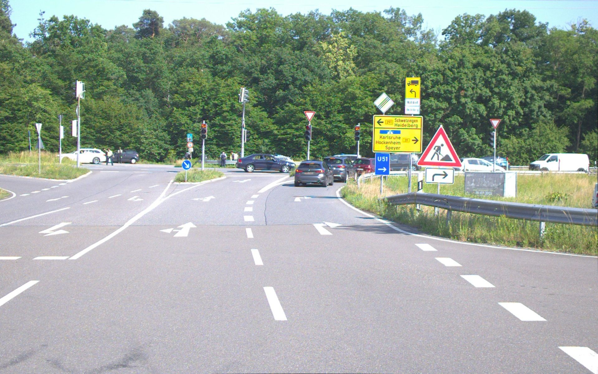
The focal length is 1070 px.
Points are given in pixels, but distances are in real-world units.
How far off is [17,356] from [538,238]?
13492 millimetres

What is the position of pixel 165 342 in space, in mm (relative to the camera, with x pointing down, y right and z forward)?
(1352, -1124, 9129)

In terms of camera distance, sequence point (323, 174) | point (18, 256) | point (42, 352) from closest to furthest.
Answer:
point (42, 352), point (18, 256), point (323, 174)

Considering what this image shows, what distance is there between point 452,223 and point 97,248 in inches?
314

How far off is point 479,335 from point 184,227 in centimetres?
1596

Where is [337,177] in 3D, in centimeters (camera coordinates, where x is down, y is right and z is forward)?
(-32, 225, 5912)

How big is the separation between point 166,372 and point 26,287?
18.0 ft

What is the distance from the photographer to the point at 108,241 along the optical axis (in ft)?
67.9

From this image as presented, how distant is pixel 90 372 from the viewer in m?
7.83

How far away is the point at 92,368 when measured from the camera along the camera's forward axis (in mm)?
7997

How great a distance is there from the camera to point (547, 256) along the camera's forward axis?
18.0m

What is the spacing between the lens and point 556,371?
806cm

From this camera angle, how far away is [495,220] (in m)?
22.5

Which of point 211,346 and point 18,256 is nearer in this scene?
point 211,346

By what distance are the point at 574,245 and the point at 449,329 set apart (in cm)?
971

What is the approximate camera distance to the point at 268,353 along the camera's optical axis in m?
8.57

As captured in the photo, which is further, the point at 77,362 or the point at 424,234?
the point at 424,234

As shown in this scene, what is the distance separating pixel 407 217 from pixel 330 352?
61.8ft

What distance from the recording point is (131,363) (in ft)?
26.4

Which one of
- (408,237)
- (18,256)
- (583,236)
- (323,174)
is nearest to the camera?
(18,256)

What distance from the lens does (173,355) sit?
8.51 m

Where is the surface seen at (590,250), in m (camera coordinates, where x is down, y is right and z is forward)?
(1.16, 5.08, 18.48)
